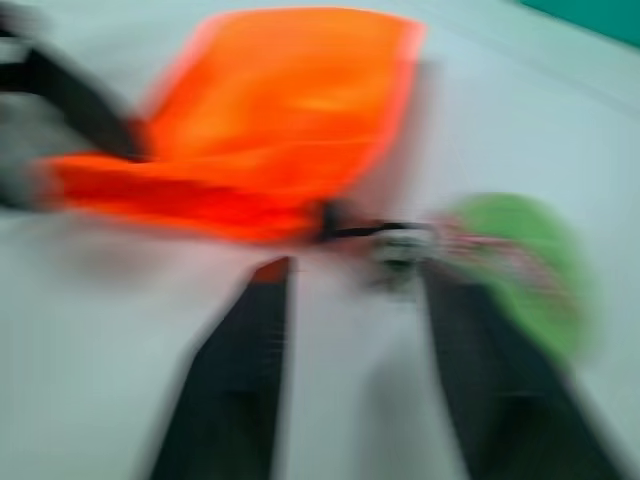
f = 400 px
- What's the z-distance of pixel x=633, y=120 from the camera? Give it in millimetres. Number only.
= 240
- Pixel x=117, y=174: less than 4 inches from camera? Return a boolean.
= false
